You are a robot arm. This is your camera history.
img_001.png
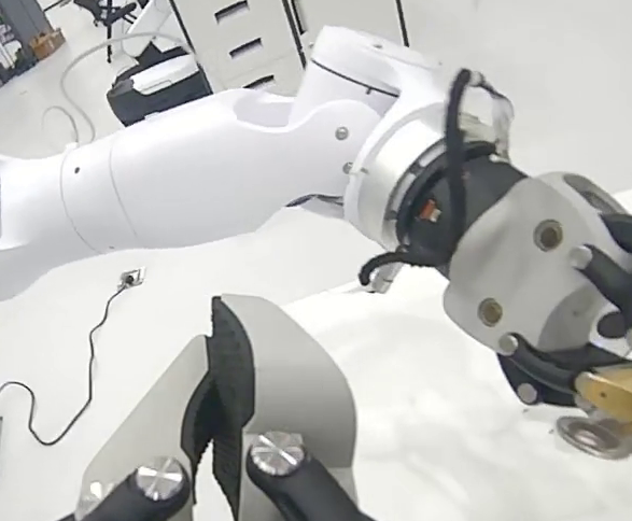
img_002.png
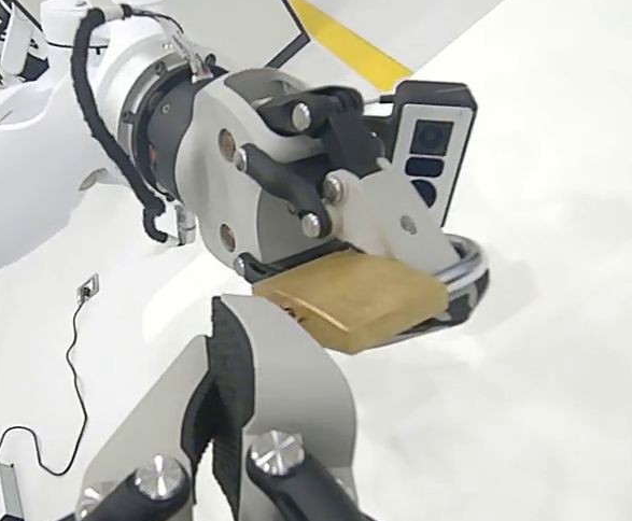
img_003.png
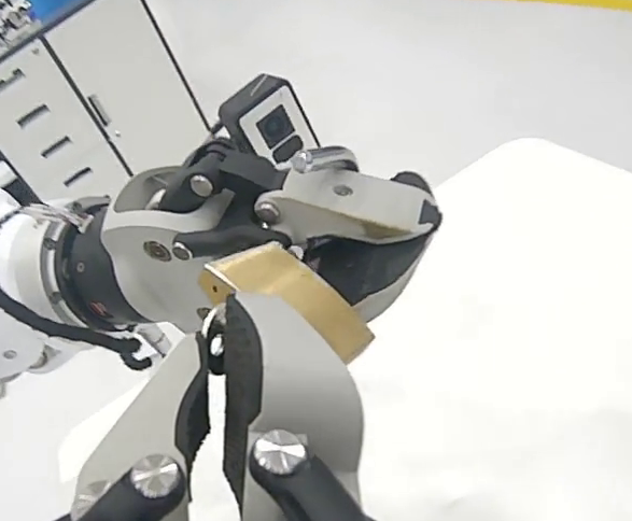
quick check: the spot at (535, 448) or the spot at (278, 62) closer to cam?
spot at (535, 448)

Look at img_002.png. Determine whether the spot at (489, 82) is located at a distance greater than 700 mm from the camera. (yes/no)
no

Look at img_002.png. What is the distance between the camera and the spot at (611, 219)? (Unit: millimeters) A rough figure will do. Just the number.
352

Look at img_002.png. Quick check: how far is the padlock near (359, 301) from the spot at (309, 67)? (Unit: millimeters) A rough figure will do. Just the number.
2122

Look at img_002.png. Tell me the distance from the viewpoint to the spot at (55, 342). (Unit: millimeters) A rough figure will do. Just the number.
1995

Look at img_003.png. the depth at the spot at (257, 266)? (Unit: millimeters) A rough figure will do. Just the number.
152

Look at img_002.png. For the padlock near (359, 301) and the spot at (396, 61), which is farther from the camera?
spot at (396, 61)

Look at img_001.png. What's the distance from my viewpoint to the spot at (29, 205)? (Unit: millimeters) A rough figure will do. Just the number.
317

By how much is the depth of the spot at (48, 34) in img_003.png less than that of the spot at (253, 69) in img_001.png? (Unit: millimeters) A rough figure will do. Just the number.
312

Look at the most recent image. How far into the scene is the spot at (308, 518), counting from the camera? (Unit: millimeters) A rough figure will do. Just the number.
73

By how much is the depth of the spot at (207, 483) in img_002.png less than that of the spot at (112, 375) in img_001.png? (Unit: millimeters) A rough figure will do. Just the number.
1349

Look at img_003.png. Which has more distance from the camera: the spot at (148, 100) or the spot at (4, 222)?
spot at (148, 100)

